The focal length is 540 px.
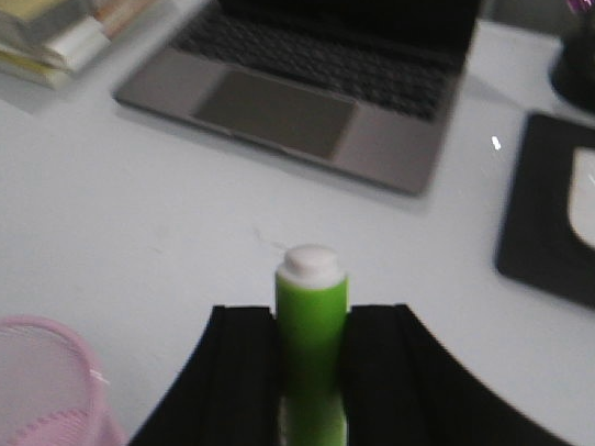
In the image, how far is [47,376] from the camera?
27.3cm

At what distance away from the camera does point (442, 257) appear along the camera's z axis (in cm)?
41.0

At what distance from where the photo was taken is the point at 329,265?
0.108 metres

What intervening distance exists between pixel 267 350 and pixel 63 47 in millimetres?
498

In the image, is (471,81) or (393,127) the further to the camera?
(471,81)

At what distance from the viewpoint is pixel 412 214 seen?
1.434 ft

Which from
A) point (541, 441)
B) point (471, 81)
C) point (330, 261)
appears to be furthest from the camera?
point (471, 81)

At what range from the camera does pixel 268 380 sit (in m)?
0.093

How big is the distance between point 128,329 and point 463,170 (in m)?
0.303

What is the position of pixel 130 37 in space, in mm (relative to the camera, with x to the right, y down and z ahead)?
(-182, -202, 586)

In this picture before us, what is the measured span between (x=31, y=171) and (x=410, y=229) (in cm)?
31.6

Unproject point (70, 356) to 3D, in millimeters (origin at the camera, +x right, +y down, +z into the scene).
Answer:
(-105, 62, 256)

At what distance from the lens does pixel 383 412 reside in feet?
0.281

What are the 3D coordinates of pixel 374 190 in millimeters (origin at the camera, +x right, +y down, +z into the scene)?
(65, -27, 453)

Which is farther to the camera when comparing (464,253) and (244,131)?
(244,131)

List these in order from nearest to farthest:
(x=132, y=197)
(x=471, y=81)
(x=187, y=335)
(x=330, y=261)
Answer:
(x=330, y=261) < (x=187, y=335) < (x=132, y=197) < (x=471, y=81)

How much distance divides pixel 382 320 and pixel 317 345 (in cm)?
1.4

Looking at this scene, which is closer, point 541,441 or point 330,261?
point 541,441

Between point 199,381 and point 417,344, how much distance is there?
0.040 meters

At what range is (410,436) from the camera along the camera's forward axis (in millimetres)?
81

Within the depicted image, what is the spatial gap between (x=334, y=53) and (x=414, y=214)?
221mm

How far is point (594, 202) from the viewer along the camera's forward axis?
419mm

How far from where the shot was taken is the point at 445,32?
0.553 meters
